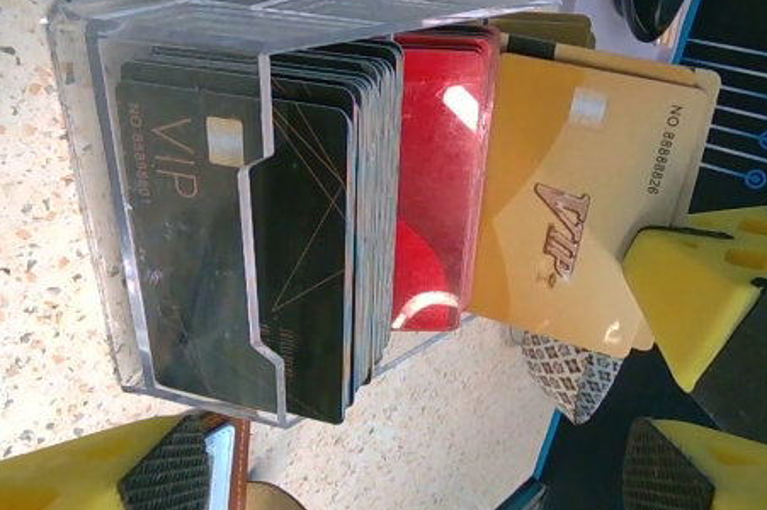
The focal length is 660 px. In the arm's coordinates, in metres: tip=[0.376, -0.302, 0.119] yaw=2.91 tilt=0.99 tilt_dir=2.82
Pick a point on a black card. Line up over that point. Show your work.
Black card: at (194, 226)
Spot straight below the gripper: (13, 225)
Gap right in the picture ≈ 0.024 m
Gap up in the picture ≈ -0.002 m
Picture right, in the arm's axes = (cos(yaw), sin(yaw)) = (cos(2.91), sin(2.91)) = (-0.973, 0.230)
Picture up, in the arm's axes = (-sin(yaw), cos(yaw)) = (-0.230, -0.973)
Move = gap right × picture right + gap up × picture up = 0.024 × (-0.973, 0.230) + (-0.002) × (-0.230, -0.973) = (-0.023, 0.007) m
New position = tip + move = (0.376, -0.302) + (-0.023, 0.007) = (0.353, -0.295) m
Distance to move = √((-0.023)² + 0.007²) = 0.024 m
Lined up before the move (within 0.02 m)? 0.024 ≥ 0.02, so no
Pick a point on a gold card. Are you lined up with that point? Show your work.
Gold card: at (568, 209)
Spot straight below the gripper: (13, 225)
Gap right in the picture ≈ 0.105 m
Gap up in the picture ≈ -0.020 m (as if seen from straight overhead; perspective puts the point's pixel above the landing spot)
Picture right, in the arm's axes = (cos(yaw), sin(yaw)) = (cos(2.91), sin(2.91)) = (-0.973, 0.230)
Picture up, in the arm's axes = (-sin(yaw), cos(yaw)) = (-0.230, -0.973)
Move = gap right × picture right + gap up × picture up = 0.105 × (-0.973, 0.230) + (-0.020) × (-0.230, -0.973) = (-0.098, 0.044) m
New position = tip + move = (0.376, -0.302) + (-0.098, 0.044) = (0.278, -0.258) m
Distance to move = √((-0.098)² + 0.044²) = 0.107 m
Lined up (within 0.02 m)? 0.107 ≥ 0.02, so no
